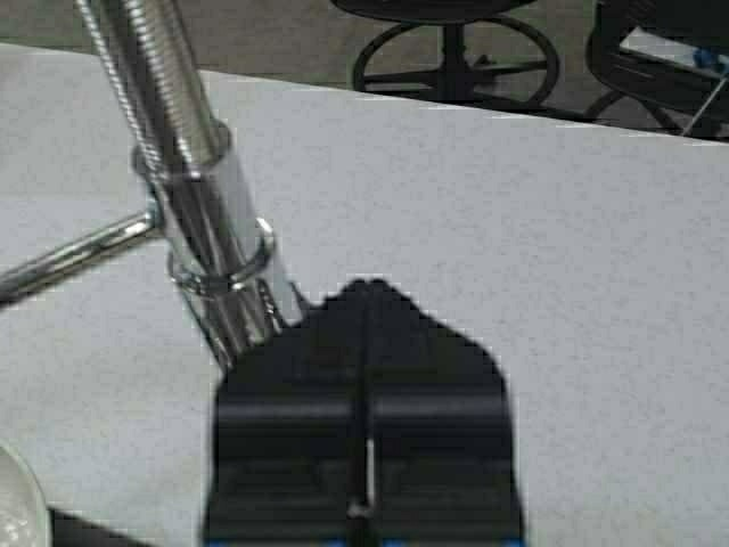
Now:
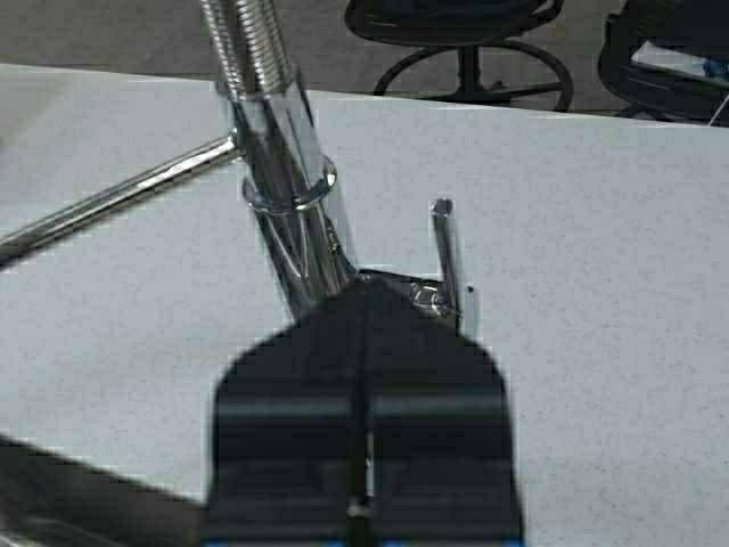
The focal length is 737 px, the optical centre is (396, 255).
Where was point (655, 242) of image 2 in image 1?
[634, 267]
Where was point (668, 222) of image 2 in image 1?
[648, 246]
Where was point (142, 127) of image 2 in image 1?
[99, 115]
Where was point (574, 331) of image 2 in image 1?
[545, 364]
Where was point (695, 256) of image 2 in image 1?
[675, 285]
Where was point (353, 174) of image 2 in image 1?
[320, 178]
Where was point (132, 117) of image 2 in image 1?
[89, 104]
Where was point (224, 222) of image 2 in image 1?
hidden
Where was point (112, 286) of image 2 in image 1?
[58, 295]
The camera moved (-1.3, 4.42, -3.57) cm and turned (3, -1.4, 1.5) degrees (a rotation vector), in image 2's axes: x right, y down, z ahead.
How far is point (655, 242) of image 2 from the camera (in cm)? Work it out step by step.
Match in image 1: (634, 267)
Lens distortion: small
With the camera's turn undone = (634, 267) rotated by (-3, 1.4, -1.5) degrees = (655, 299)
Disparity in y = 299 - 242 = 57 px
Pixels from centre = 299 - 255 = 44 px
Depth = (focal length * move down - pixels from centre * move ahead) / disparity = (737 * 4.42 - 44 * (-3.57)) / 57 = (3257.54 - (-157.08)) / 57 = 3414.62 / 57 = 59.9 cm
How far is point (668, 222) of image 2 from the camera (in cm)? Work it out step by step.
Match in image 1: (648, 246)
Lens distortion: small
With the camera's turn undone = (648, 246) rotated by (-3, 1.4, -1.5) degrees = (669, 278)
Disparity in y = 278 - 222 = 56 px
Pixels from centre = 278 - 255 = 23 px
Depth = (focal length * move down - pixels from centre * move ahead) / disparity = (737 * 4.42 - 23 * (-3.57)) / 56 = (3257.54 - (-82.11)) / 56 = 3339.65 / 56 = 59.6 cm
